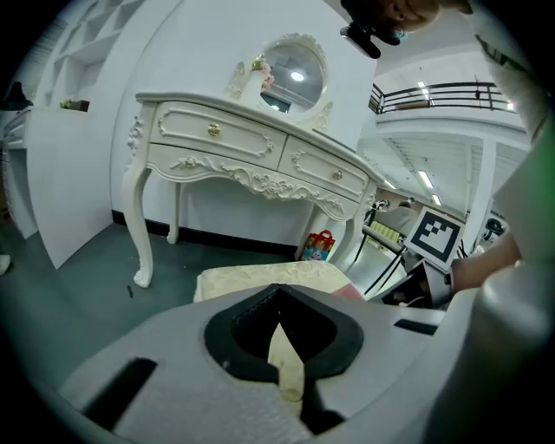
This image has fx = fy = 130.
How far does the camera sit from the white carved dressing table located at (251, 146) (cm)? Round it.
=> 34 cm from the camera.
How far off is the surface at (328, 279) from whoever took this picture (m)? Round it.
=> 0.28 m, roughly.
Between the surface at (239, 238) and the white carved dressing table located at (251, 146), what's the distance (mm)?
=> It comes to 696 mm.
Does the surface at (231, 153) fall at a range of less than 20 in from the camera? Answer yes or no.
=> Yes
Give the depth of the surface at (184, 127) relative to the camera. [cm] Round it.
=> It's about 25 cm away.
